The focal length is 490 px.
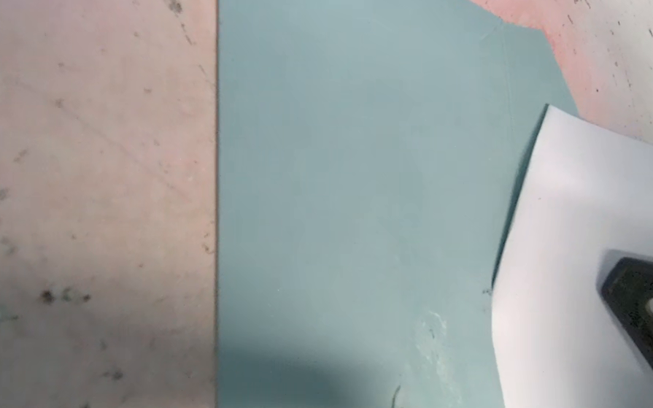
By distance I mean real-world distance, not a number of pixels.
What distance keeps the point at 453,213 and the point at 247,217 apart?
0.067 meters

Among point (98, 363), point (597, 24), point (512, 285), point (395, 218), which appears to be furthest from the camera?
point (597, 24)

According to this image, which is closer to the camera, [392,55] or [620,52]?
[392,55]

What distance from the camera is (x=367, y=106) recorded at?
0.137m

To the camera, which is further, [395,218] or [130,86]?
[395,218]

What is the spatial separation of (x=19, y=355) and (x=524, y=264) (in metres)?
0.138

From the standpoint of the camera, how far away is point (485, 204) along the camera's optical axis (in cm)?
15.6

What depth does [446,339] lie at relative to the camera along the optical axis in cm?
13.3

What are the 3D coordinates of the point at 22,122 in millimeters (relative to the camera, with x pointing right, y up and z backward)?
(-51, 13, -91)

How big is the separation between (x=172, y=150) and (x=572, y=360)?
14.0cm

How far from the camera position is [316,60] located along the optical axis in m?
0.131

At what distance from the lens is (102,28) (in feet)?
0.337

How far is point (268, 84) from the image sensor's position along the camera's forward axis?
12.1cm

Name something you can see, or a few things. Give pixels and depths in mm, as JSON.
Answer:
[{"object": "envelope", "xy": [351, 206], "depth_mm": 125}, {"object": "folded letter", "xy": [578, 358], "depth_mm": 158}]

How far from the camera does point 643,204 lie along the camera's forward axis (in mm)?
157

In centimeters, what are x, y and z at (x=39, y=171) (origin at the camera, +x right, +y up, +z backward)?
(-4.8, 0.5, -9.1)

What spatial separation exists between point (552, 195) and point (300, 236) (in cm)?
10.1

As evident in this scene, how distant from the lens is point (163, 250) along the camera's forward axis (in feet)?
0.323
